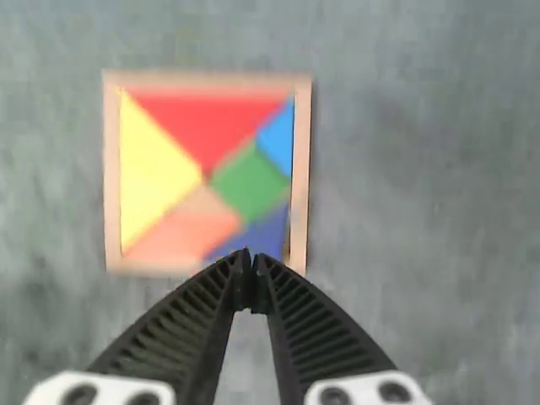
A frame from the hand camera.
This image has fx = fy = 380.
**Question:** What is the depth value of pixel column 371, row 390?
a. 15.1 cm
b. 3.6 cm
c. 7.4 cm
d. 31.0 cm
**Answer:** c

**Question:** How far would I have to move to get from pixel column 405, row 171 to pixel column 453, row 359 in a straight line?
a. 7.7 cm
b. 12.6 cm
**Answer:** b

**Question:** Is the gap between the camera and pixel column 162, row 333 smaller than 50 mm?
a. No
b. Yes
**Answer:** a

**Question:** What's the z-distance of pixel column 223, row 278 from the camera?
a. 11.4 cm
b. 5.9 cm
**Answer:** a

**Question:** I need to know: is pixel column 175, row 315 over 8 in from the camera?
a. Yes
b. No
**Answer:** b

